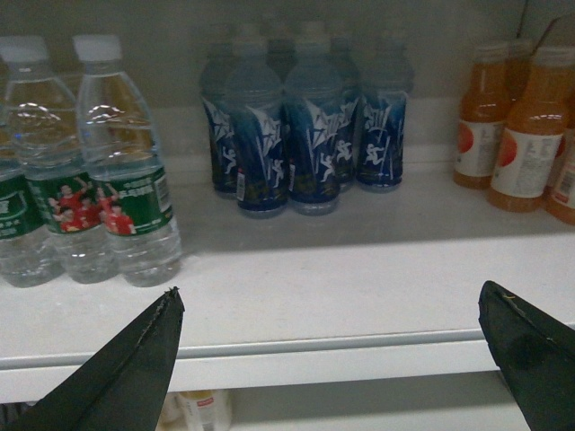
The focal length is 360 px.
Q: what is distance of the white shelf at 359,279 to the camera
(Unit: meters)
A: 0.358 m
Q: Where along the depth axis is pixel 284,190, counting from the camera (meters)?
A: 0.469 m
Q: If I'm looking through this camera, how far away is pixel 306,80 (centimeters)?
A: 40.3 cm
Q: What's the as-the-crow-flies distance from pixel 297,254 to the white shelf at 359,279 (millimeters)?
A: 77 mm
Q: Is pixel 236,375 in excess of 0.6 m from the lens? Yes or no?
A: no
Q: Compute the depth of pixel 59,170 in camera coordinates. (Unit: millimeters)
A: 307 mm
